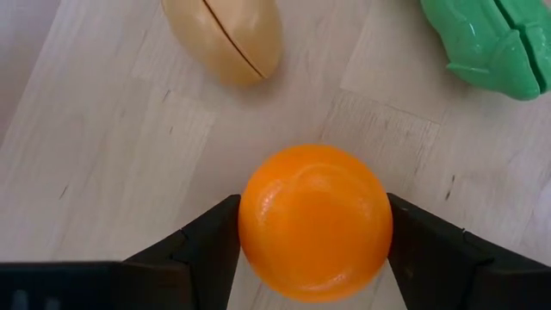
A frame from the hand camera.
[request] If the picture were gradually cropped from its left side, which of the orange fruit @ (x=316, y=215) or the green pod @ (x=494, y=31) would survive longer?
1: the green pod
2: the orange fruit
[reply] 1
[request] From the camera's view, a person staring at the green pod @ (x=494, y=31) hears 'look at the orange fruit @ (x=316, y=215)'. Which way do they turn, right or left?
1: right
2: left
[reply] 2
